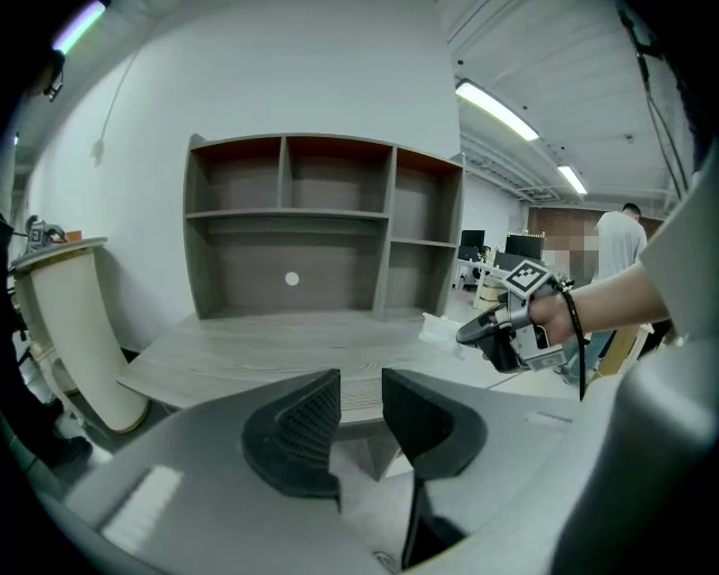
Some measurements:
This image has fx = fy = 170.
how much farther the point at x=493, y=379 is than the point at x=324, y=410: 22.1 centimetres
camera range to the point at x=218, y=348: 34.4 centimetres
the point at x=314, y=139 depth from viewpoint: 37.3 centimetres
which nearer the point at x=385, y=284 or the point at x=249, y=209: the point at x=249, y=209
